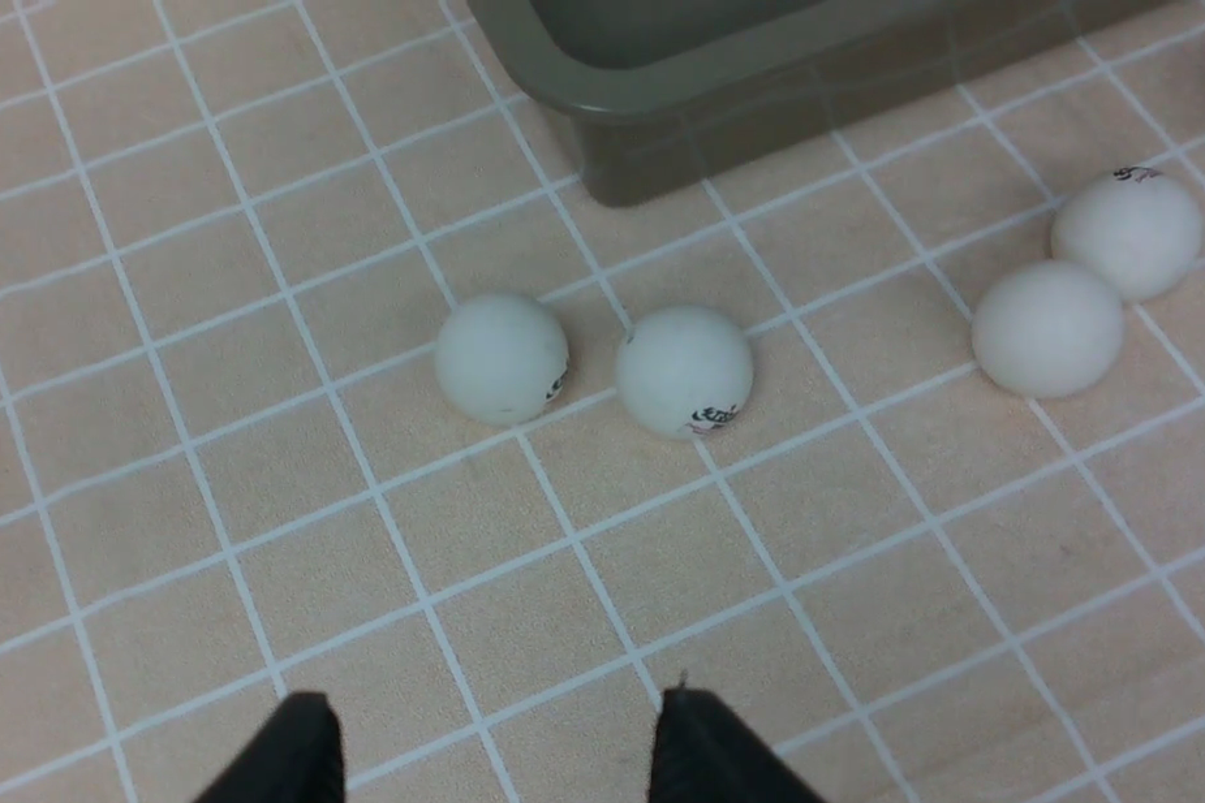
the white table tennis ball at pixel column 687, row 355 broader than 2cm
Write 1 for yes and 0 for no.
1

i need the depth for the white table tennis ball at pixel column 687, row 355
(in cm) Leave out the unit.
32.9

